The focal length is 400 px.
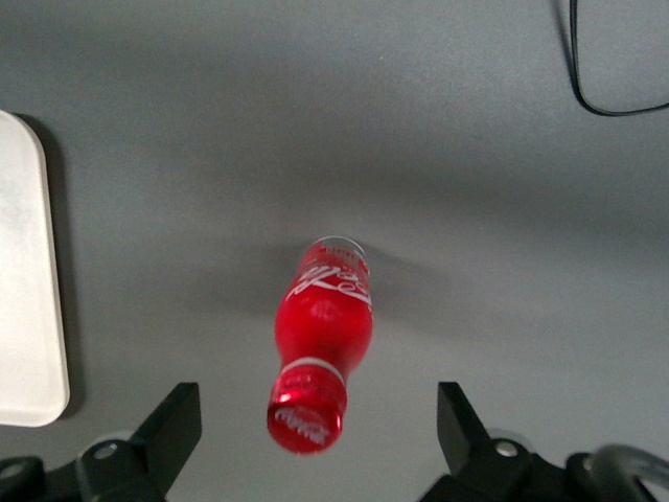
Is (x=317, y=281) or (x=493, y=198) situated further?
(x=493, y=198)

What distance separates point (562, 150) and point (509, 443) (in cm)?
25.2

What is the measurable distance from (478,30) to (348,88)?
9.4 cm

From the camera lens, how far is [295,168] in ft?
0.968

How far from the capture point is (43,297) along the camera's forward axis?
0.328 meters

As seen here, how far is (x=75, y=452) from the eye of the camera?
37.0cm

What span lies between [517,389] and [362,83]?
272 millimetres

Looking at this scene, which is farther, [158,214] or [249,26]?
[158,214]

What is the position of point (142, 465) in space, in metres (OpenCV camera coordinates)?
(-0.047, 0.051, 0.096)

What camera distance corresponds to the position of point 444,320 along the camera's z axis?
320 millimetres

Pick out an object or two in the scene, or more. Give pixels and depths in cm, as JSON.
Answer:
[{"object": "bottle", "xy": [321, 331], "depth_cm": 18.5}]

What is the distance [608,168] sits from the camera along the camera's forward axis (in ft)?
0.937

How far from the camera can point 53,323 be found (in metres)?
0.332

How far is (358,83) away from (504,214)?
0.142 metres

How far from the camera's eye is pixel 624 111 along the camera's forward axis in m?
0.276

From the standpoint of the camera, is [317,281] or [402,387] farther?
[402,387]

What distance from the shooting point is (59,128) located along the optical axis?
11.62 inches

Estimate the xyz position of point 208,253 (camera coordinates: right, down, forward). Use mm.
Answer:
(-102, 2, 314)
